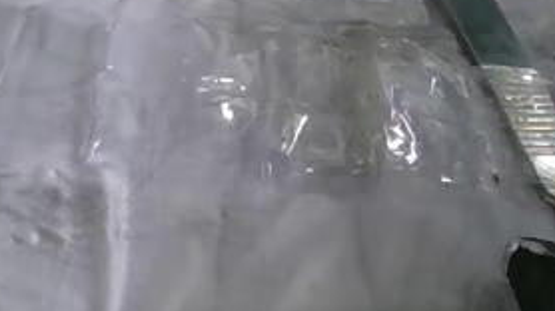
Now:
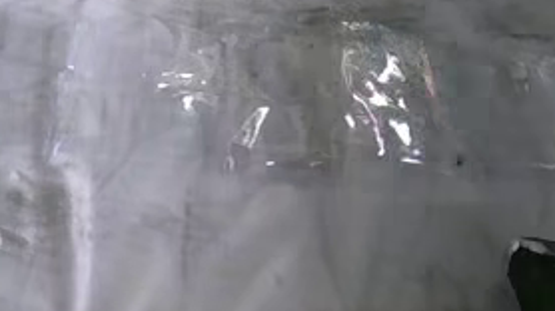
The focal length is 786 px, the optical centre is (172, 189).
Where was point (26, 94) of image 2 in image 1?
[66, 94]
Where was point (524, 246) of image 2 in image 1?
on the gripper
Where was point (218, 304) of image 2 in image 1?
[253, 309]
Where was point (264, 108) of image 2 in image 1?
[303, 116]
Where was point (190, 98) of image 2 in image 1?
[229, 104]
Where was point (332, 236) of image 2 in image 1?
[368, 246]
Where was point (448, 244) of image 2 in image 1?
[485, 258]
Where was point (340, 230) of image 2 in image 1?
[377, 240]
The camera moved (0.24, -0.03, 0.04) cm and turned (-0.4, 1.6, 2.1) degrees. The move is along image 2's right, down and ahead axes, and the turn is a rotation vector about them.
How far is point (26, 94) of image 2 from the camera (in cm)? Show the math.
Same point in image 1: (66, 94)
Lens distortion: small
With the camera's turn undone = (66, 94) rotated by (0.4, -1.6, -2.1) degrees = (40, 92)
Shift in x = 40 - 26 = 14 px
Pixels from centre = 40 - 172 = -132 px
Depth = (focal length * move right - pixels from centre * move ahead) / shift = (786 * 0.24 - (-132) * 0.04) / 14 = (188.64 - (-5.28)) / 14 = 193.92 / 14 = 13.9 cm
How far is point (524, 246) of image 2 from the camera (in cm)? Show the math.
Same point in image 1: it moves with the camera, so can't triangulate
Estimated depth: about 10.3 cm
